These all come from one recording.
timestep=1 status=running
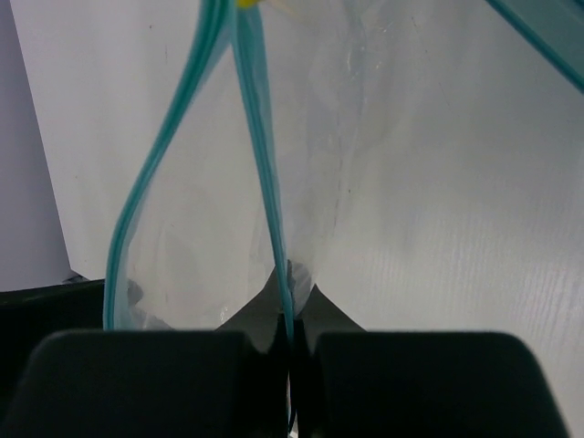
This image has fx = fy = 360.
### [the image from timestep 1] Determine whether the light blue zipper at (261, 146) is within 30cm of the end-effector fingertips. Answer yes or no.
yes

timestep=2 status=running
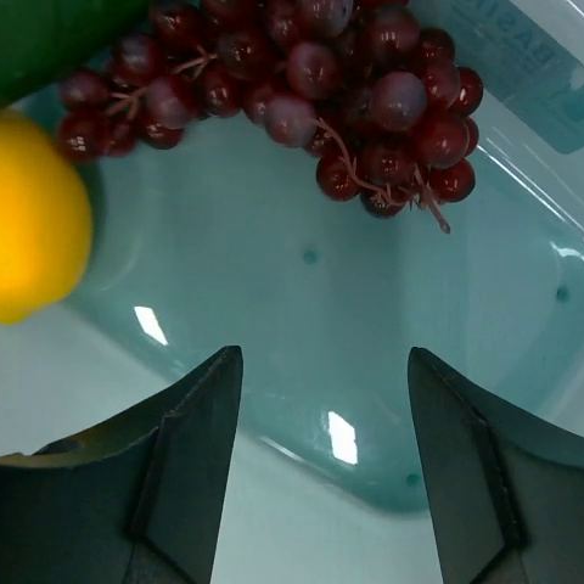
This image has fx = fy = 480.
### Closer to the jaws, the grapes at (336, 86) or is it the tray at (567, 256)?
the grapes

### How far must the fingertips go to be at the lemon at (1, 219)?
12.9cm

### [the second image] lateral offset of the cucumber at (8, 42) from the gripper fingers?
left 10.5cm

